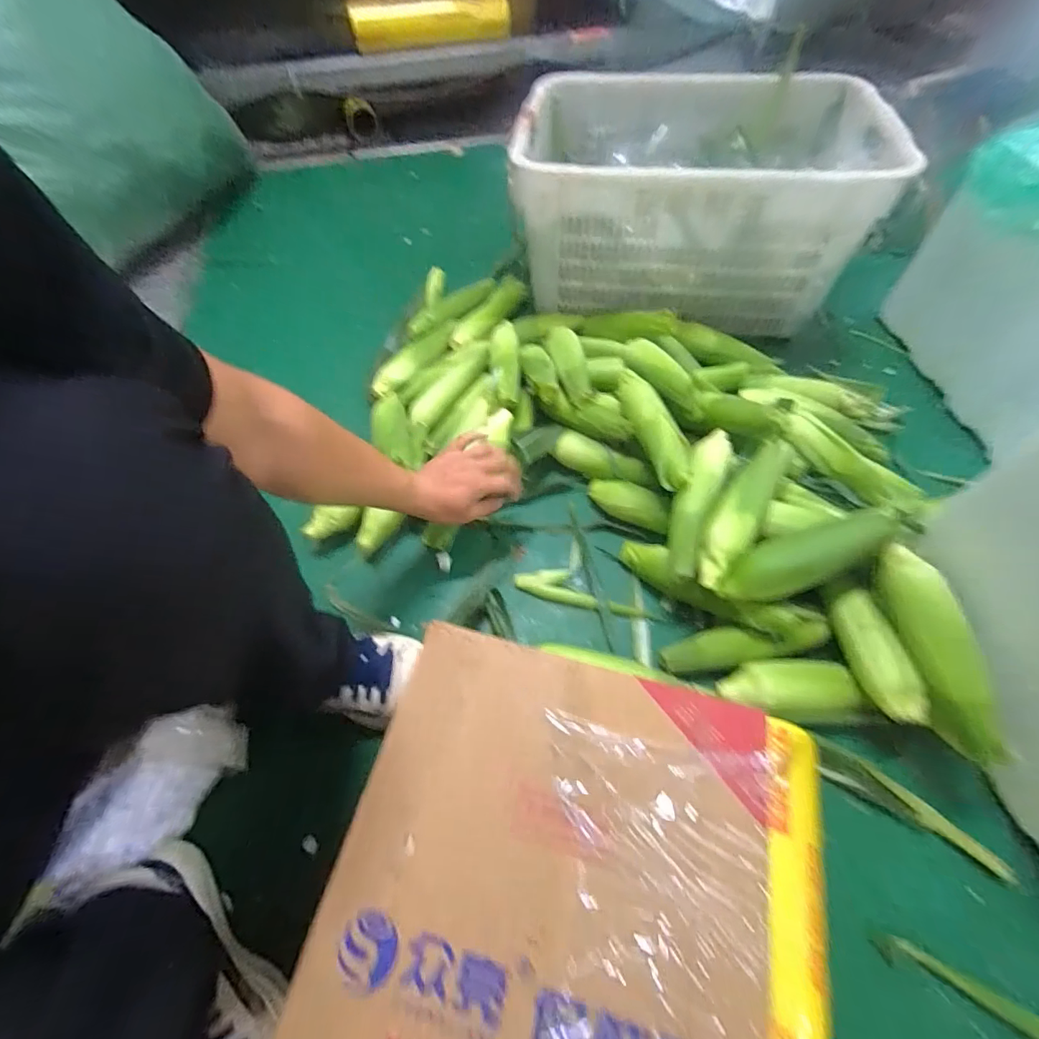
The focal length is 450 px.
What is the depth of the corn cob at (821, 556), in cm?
51.5
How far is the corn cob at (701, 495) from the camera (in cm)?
59.7
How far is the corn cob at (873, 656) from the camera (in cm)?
50.6
